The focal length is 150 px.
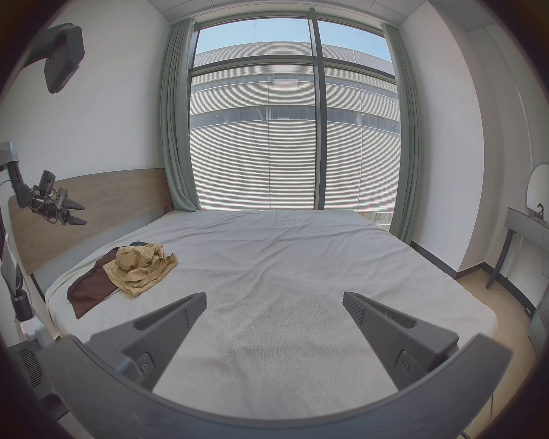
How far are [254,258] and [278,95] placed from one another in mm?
1593

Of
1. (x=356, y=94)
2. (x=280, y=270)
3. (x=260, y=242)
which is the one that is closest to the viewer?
(x=280, y=270)

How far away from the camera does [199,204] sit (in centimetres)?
149.6

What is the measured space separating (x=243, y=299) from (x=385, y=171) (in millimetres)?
1776

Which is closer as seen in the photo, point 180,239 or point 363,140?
point 180,239

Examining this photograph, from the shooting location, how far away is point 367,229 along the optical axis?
93.3 centimetres

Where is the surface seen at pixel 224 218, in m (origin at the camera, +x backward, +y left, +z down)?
(-1.214, 0.424, -0.012)

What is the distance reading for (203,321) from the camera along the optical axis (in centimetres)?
33.3

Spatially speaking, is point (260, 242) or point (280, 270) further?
point (260, 242)

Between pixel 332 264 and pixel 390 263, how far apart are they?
0.279 m

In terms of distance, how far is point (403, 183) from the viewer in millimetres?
1234

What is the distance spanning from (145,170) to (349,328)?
5.694ft

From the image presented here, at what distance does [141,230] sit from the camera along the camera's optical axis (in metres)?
0.895

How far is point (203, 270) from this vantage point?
0.549 meters

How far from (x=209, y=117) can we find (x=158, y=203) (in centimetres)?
102.7

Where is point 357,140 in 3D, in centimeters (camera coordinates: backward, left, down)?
(-127.8, -84.5, -80.5)

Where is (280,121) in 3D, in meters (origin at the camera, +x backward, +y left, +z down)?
(-1.347, -0.059, -0.997)

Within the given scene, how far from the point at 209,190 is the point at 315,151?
1.200m

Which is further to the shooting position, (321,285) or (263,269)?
(263,269)

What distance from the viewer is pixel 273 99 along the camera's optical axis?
1.277 metres

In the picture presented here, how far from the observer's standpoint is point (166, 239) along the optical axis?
0.784 m

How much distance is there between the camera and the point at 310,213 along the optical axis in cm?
130.5

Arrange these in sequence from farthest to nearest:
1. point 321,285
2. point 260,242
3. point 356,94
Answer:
1. point 356,94
2. point 260,242
3. point 321,285
